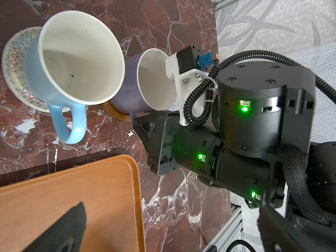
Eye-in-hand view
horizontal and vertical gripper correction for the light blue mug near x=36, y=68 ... Left by 11 centimetres and up by 5 centimetres
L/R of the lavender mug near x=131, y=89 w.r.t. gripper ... Left
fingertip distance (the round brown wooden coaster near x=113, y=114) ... 24 centimetres
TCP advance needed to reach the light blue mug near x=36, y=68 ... 10 centimetres
